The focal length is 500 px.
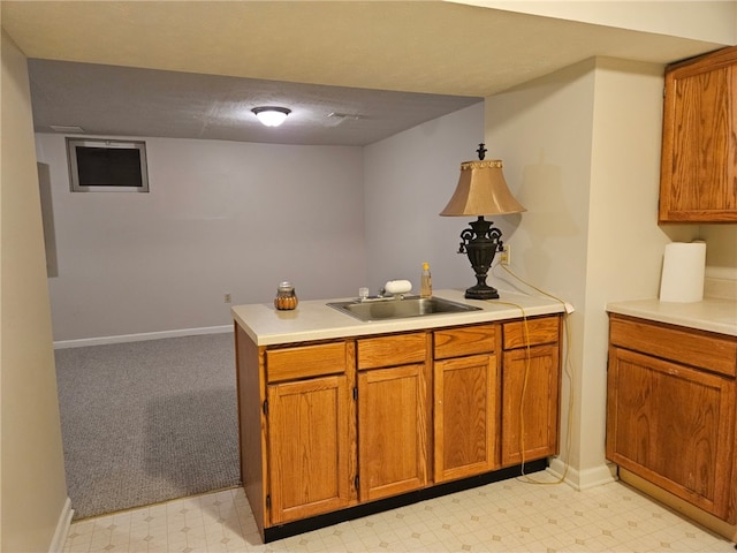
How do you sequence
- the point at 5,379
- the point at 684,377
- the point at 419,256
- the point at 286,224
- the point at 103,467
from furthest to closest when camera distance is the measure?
1. the point at 286,224
2. the point at 419,256
3. the point at 103,467
4. the point at 684,377
5. the point at 5,379

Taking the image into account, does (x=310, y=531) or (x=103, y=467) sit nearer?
(x=310, y=531)

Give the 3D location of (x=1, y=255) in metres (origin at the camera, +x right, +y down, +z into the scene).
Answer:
(-1.13, -0.07, 1.54)

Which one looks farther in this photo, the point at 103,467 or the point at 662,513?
the point at 103,467

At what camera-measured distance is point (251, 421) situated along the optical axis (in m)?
2.09

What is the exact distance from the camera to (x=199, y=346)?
518 cm

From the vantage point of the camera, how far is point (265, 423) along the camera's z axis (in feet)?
6.21

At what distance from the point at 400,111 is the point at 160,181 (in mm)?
2798

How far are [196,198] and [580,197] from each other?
4.37 metres

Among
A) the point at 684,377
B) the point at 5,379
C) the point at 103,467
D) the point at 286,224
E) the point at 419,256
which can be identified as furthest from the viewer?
the point at 286,224

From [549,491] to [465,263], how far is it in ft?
7.26

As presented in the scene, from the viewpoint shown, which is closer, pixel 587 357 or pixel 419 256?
pixel 587 357

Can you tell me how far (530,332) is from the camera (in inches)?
92.4

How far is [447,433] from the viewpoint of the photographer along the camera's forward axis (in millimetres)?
2215

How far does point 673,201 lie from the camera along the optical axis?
233 centimetres

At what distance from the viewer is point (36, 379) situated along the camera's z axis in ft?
6.02

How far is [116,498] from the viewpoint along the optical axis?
7.66 feet

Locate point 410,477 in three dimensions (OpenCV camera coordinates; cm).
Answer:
(18, 87, 216)

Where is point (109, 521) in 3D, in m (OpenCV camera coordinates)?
(-1.12, 1.06, 2.16)

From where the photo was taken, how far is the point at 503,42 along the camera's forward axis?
6.39 ft

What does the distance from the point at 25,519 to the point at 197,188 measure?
171 inches

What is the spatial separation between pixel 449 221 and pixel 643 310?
243 cm

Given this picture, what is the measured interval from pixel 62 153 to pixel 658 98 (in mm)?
5176
